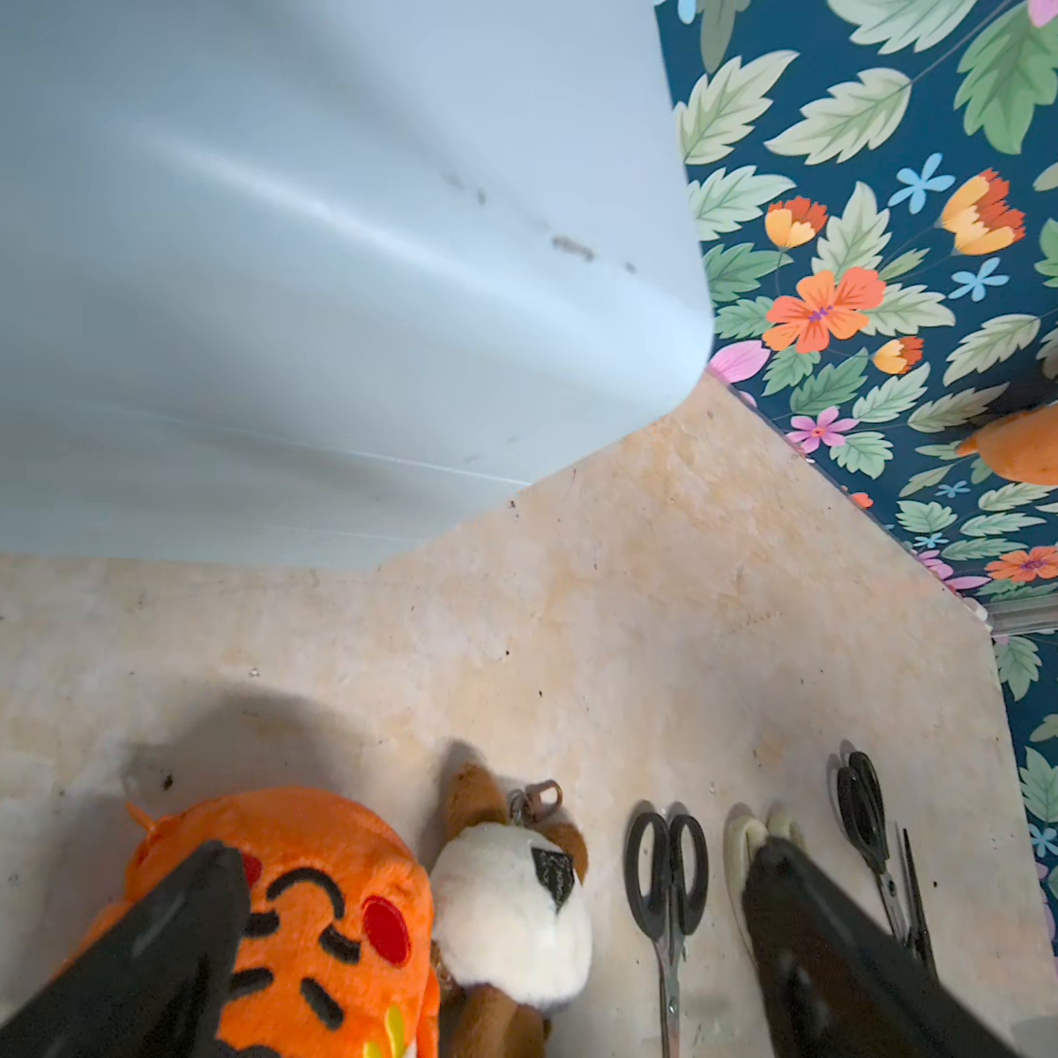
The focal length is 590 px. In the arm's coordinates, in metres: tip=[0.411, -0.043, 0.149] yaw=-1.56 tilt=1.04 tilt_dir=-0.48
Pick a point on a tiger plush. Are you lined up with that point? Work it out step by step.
Tiger plush: pixel (320, 905)
Going straight down, the gripper lands at: (310, 842)
Gap right in the picture ≈ 0.002 m
Gap up in the picture ≈ -0.013 m
Picture right, in the arm's axes = (cos(yaw), sin(yaw)) = (cos(-1.56), sin(-1.56)) = (0.011, -1.000)
Picture up, in the arm's axes = (-sin(yaw), cos(yaw)) = (1.000, 0.011)
Move = gap right × picture right + gap up × picture up = 0.002 × (0.011, -1.000) + (-0.013) × (1.000, 0.011) = (-0.013, -0.002) m
New position = tip + move = (0.411, -0.043) + (-0.013, -0.002) = (0.398, -0.045) m
Distance to move = √((-0.013)² + (-0.002)²) = 0.013 m
Lined up (within 0.02 m)? 0.013 < 0.02, so yes
